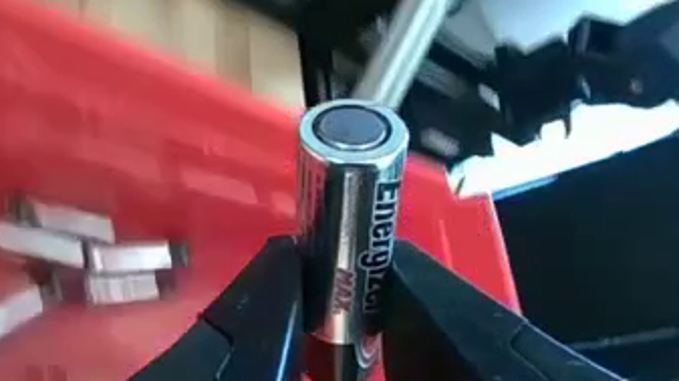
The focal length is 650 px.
Point (444,325) appears at a camera distance of 7.5cm.
The camera's distance to the batteries at (1,323) comes out to 21.8cm.
The nearer to the camera, of point (123,202) and point (381,119), is point (381,119).
Judging by eye, point (607,45) is 53.8cm from the camera.
The estimated distance from the batteries at (1,323) to point (444,325) is 19.6cm.
The camera is separated from point (264,51) by 39.5cm.
